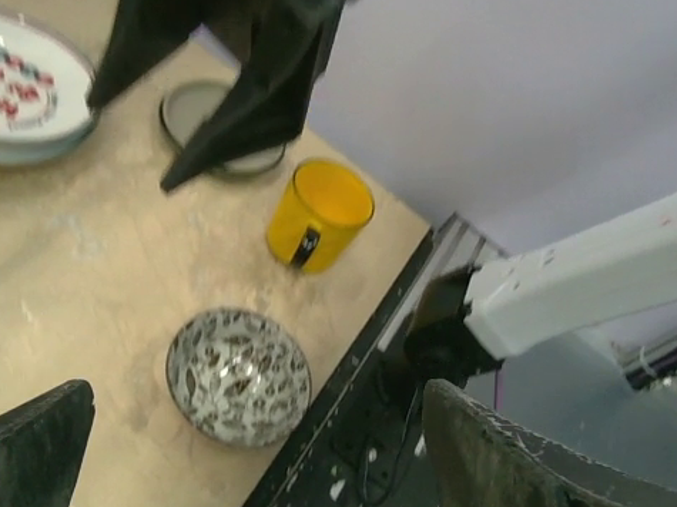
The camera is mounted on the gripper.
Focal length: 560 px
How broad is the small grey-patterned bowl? 4.6 in.
